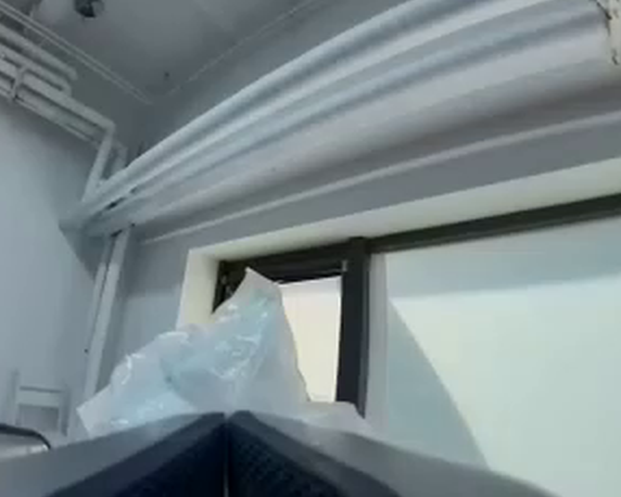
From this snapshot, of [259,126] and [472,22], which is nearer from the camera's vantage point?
[472,22]

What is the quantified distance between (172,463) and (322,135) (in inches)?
46.38

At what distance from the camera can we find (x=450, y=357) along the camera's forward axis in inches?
49.62

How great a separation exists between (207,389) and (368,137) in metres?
1.234

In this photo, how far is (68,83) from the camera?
1.860 meters

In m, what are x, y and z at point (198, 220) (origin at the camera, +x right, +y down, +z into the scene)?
(-0.670, -0.175, 1.890)

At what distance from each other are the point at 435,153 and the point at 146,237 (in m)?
1.980

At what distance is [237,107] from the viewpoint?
1.045 m

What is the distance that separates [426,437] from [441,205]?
88.2 cm

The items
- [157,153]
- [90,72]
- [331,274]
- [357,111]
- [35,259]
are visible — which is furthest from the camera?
[90,72]

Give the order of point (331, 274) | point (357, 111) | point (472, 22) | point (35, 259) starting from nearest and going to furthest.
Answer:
point (472, 22) → point (357, 111) → point (331, 274) → point (35, 259)

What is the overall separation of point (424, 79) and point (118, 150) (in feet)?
7.559

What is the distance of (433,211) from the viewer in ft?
4.084

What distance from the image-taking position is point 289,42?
1771 millimetres

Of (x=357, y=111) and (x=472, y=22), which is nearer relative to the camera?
(x=472, y=22)

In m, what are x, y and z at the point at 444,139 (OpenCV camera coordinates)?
(0.495, -0.386, 1.170)

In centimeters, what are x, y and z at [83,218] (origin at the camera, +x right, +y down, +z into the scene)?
(-157.7, -22.2, 192.1)

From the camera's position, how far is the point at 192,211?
191.7cm

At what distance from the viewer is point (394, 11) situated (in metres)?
0.747

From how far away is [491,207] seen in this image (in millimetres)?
1188

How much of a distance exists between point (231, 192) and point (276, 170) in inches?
14.24

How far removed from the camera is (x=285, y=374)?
4.64 inches

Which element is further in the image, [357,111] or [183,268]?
[183,268]
